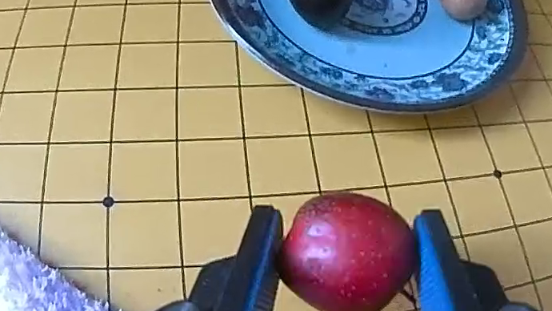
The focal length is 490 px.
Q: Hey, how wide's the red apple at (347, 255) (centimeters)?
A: 2.9 cm.
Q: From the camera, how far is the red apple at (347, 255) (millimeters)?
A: 102 mm.
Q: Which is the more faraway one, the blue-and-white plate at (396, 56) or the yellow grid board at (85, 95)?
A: The blue-and-white plate.
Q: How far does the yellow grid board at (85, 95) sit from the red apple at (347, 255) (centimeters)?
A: 11.8 cm.
